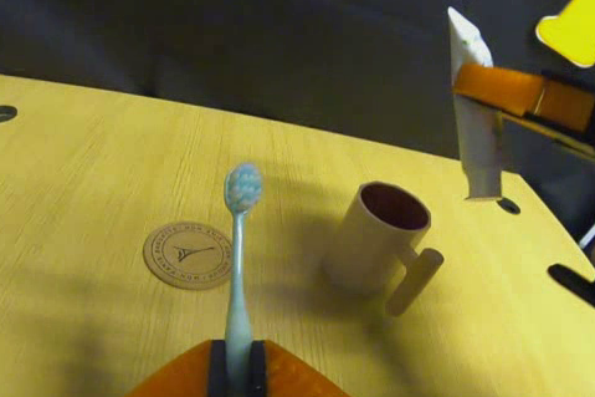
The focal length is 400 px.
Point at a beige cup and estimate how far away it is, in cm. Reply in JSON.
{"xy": [384, 224], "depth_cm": 31.1}
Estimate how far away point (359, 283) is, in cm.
35.6
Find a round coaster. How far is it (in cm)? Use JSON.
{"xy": [185, 247], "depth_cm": 37.6}
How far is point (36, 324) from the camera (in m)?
0.26
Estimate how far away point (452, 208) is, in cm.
53.2
